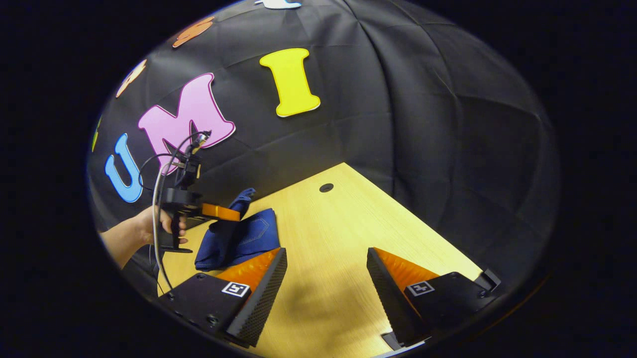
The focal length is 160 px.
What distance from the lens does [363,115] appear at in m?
0.545

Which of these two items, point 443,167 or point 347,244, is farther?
point 443,167

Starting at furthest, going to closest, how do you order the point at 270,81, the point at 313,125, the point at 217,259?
the point at 313,125 → the point at 270,81 → the point at 217,259

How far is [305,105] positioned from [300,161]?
0.834 feet

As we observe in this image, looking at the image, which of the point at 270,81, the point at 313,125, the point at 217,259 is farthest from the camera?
the point at 313,125

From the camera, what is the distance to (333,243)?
354 mm

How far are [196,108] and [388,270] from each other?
0.656m

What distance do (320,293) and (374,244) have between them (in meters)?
0.164

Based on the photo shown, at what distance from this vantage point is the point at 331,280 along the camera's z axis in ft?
0.868

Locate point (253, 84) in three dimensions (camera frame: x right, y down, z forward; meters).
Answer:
(-0.222, -0.375, 0.402)

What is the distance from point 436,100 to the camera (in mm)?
349

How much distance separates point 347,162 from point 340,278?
561 mm

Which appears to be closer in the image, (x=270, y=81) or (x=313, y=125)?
(x=270, y=81)

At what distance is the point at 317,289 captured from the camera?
0.827ft

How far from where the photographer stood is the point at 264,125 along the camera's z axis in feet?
1.665

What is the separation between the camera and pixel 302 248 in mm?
370

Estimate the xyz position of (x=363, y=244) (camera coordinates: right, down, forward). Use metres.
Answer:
(0.097, 0.155, 0.319)

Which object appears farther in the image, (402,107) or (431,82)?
(402,107)

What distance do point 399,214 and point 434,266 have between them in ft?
0.578

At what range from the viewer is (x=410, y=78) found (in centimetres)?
36.7

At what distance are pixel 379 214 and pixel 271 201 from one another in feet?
1.375

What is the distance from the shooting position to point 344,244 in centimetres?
33.9

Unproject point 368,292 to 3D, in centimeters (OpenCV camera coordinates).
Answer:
(8.8, 22.6, 21.4)
